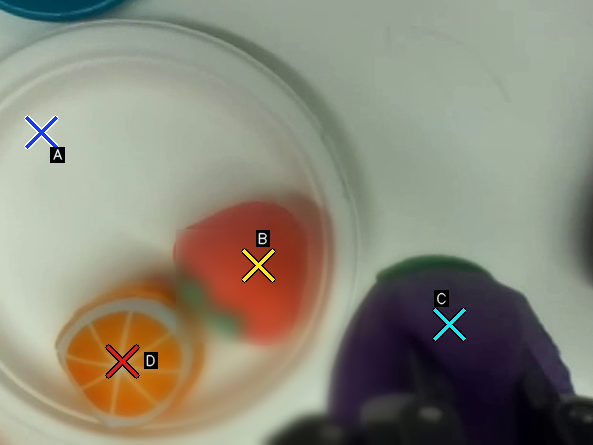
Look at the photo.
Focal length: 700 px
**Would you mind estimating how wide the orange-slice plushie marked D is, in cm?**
4.2 cm

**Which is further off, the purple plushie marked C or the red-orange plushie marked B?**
the red-orange plushie

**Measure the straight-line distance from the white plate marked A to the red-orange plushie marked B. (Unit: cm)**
10.9 cm

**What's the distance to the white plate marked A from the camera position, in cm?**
28.6 cm

